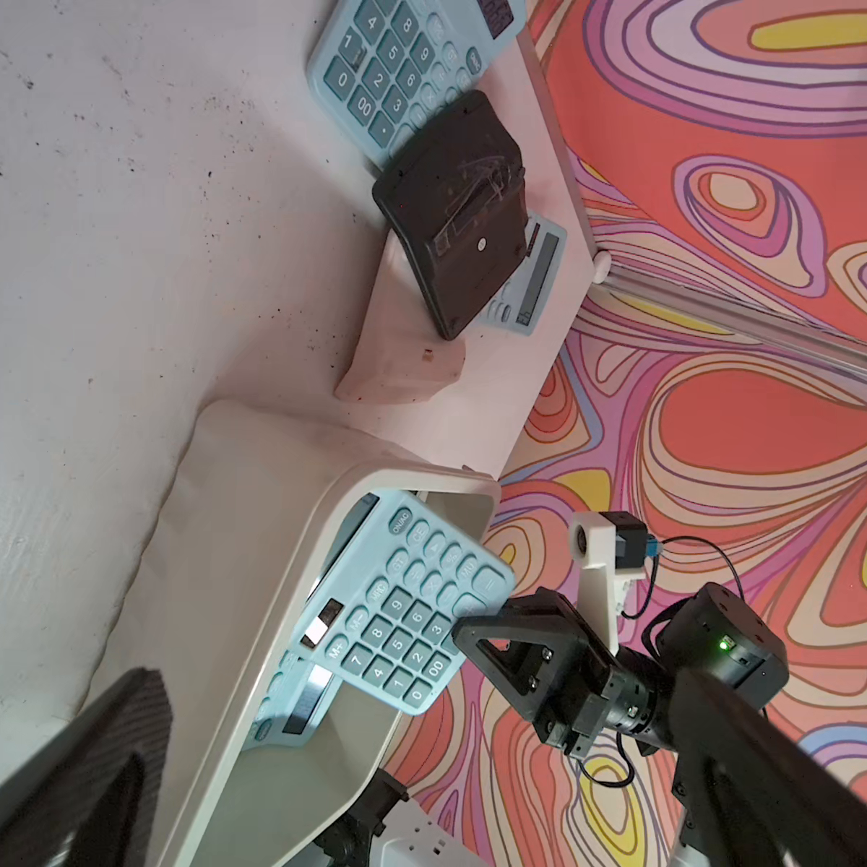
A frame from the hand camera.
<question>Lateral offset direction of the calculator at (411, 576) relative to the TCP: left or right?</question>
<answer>left</answer>
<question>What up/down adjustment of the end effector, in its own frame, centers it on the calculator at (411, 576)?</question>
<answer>14.0 centimeters down</answer>
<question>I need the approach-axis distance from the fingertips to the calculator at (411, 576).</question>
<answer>18.3 centimeters</answer>
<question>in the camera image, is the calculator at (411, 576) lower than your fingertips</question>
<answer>no</answer>
